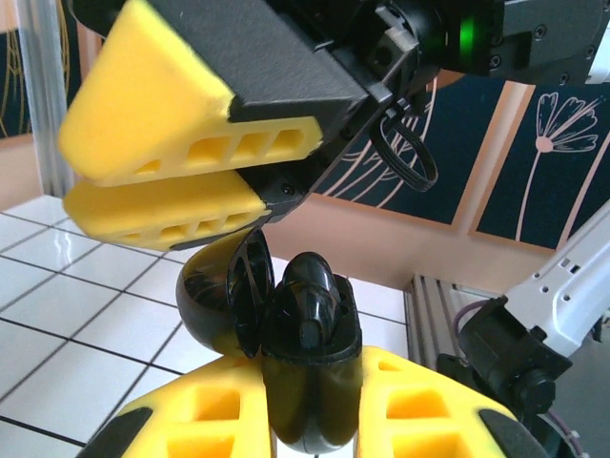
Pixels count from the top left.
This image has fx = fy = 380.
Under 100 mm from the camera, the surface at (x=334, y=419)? yes
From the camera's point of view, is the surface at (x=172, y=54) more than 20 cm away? no
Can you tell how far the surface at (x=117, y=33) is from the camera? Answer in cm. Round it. Approximately 8 cm.
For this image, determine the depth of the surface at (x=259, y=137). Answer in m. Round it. About 0.10 m.
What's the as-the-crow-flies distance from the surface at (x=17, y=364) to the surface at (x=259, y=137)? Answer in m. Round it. Somewhere around 0.44 m.
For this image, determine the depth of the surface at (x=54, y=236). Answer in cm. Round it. 60 cm from the camera.
